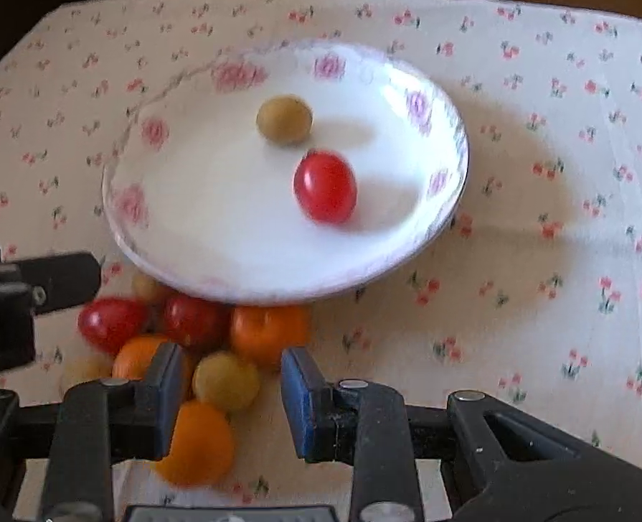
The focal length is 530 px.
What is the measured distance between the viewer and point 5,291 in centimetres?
11.1

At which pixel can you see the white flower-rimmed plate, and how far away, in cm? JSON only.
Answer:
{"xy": [225, 259], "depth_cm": 25.3}

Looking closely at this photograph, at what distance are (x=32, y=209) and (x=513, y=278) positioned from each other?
0.272 meters

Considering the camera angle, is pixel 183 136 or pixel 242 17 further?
pixel 242 17

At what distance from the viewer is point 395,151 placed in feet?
0.931

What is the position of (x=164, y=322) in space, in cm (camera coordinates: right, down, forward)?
(-6.9, 2.8, 22.9)

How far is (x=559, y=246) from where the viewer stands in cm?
25.2

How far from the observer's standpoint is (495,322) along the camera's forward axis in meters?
0.234

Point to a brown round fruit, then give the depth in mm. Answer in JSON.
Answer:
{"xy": [284, 119], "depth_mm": 279}

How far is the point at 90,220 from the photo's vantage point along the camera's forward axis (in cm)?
28.2

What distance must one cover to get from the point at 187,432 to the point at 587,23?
390 millimetres

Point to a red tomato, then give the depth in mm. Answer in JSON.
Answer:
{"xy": [323, 189], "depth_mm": 245}

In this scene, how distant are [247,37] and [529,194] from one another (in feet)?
0.776

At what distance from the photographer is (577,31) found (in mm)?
344

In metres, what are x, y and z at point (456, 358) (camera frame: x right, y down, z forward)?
(0.060, 0.043, 0.227)

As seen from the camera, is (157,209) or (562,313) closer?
(562,313)

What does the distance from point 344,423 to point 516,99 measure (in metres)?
0.279

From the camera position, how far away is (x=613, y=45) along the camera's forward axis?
336mm

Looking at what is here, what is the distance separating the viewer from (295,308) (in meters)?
0.226

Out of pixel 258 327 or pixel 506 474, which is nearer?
pixel 506 474
